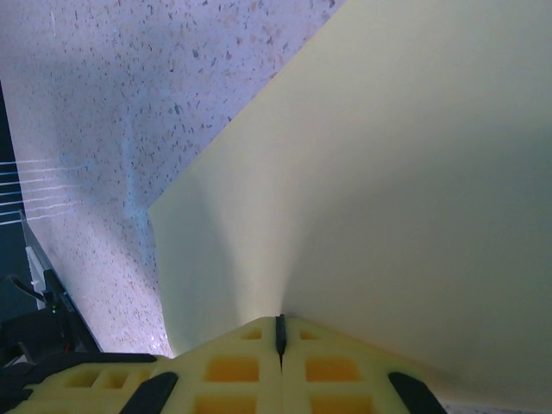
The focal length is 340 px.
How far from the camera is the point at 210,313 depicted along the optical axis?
0.158 metres

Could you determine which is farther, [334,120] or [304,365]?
[334,120]

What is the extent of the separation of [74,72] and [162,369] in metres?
0.249

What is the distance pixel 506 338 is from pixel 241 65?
103 mm

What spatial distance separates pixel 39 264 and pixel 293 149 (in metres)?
0.618

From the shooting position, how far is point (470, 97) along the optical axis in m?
0.064

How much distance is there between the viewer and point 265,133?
108 millimetres

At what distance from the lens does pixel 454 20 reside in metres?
0.065

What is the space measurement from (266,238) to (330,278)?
2.8cm

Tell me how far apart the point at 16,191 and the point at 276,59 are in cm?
64.8

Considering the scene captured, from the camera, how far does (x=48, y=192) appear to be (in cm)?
39.0

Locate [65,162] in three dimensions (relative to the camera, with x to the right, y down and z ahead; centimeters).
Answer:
(-19.3, -4.4, 30.6)

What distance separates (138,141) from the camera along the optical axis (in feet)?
0.594

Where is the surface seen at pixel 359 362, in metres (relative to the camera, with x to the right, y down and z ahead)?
(0.016, 0.030, 0.066)

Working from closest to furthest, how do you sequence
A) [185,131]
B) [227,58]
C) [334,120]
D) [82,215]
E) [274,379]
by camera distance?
[274,379]
[334,120]
[227,58]
[185,131]
[82,215]

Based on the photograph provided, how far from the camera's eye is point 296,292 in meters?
0.110

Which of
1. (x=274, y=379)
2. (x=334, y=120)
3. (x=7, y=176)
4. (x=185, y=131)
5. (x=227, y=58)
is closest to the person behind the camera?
(x=274, y=379)

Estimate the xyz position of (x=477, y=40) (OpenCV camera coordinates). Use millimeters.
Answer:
(37, -32, 62)

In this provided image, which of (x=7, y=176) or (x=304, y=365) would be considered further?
(x=7, y=176)

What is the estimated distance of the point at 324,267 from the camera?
9.9 centimetres

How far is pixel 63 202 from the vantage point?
0.343 meters

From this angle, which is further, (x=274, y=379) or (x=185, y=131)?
(x=185, y=131)

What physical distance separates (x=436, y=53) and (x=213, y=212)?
97mm
